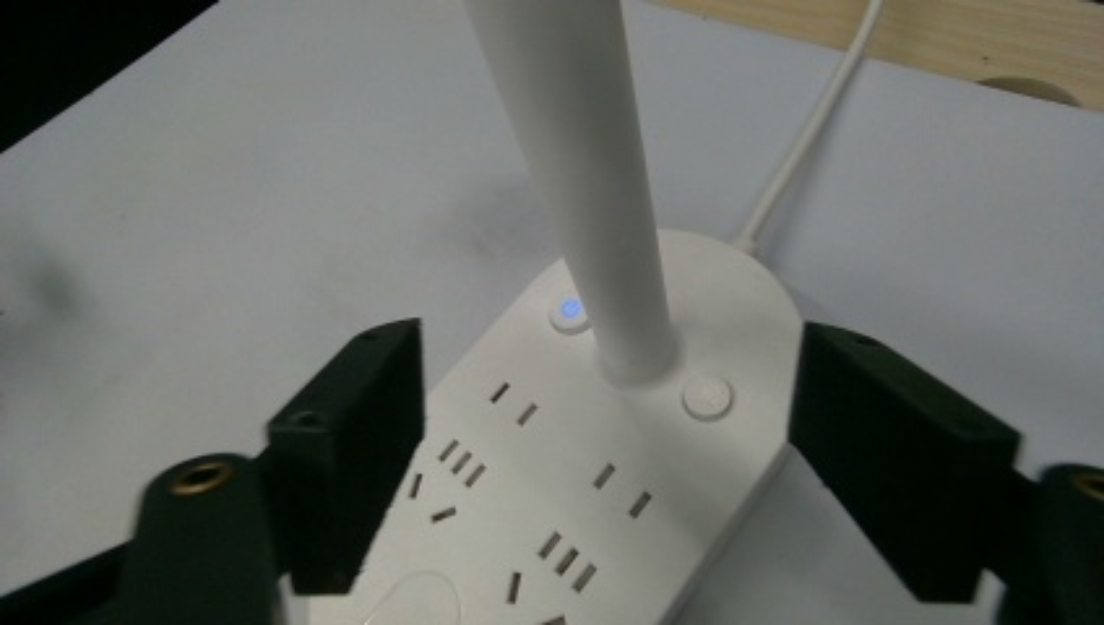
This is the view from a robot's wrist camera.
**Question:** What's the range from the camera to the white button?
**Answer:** Around 16.3 centimetres.

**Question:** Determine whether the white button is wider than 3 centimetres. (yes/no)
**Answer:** no

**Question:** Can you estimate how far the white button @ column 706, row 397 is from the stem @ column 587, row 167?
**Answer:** About 8.9 centimetres apart.

